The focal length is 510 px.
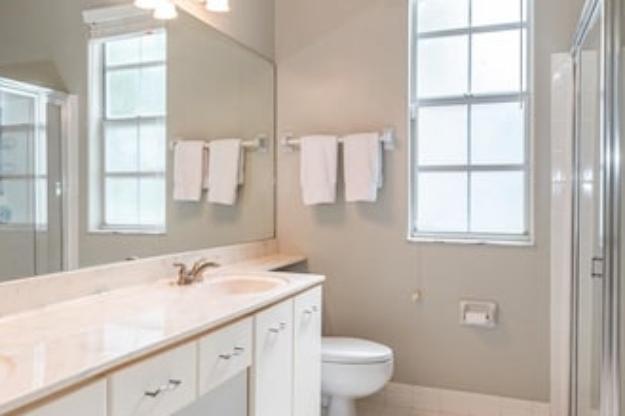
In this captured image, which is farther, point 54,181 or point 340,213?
point 340,213

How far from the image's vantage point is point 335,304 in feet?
9.78

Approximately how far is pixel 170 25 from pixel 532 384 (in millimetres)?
2445

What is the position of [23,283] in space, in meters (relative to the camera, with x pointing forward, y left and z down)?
(1.44, 0.83, 0.22)

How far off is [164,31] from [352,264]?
5.23ft

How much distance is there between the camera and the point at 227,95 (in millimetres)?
2641

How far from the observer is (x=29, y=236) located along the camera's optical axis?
1.48 m

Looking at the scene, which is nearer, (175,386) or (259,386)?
(175,386)

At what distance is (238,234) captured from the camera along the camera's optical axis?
269 cm

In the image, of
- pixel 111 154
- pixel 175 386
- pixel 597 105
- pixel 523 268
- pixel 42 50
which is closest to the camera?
pixel 175 386

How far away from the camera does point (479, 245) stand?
108 inches

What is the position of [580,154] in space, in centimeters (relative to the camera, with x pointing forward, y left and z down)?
(246, -125, -25)

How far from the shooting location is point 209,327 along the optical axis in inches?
54.7

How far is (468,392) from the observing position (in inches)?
109

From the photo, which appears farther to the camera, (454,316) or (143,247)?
(454,316)

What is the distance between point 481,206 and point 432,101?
2.05 feet

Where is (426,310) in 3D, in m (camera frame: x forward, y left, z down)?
(2.82, -0.61, 0.56)

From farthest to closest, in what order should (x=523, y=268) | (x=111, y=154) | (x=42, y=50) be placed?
(x=523, y=268) > (x=111, y=154) > (x=42, y=50)

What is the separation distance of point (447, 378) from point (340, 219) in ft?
3.40

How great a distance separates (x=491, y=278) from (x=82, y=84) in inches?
83.7

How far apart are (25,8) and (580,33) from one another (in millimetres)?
2295

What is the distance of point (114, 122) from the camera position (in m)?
1.87

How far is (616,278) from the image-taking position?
1.97 m
